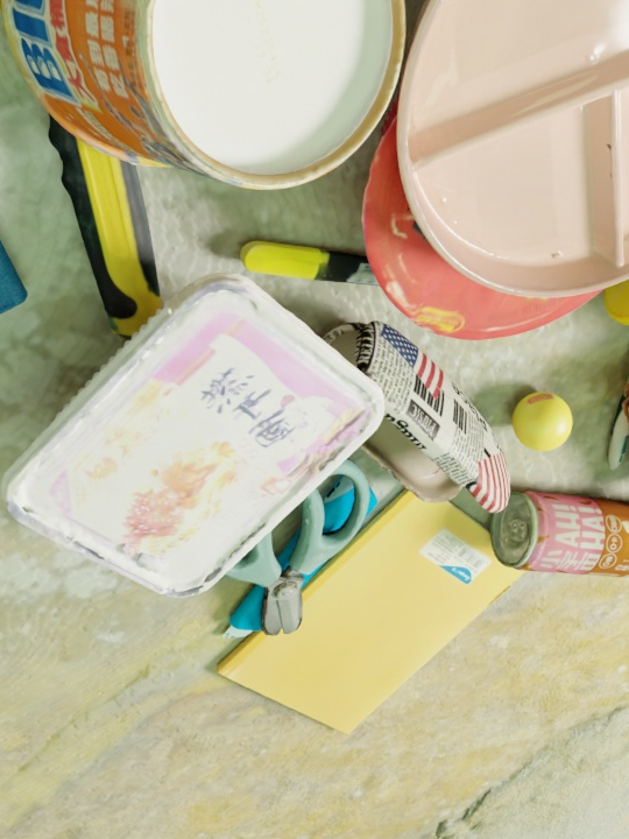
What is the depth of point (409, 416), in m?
0.622
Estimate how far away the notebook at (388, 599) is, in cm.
79.5
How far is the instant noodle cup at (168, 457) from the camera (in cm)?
57.7
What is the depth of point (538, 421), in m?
0.702
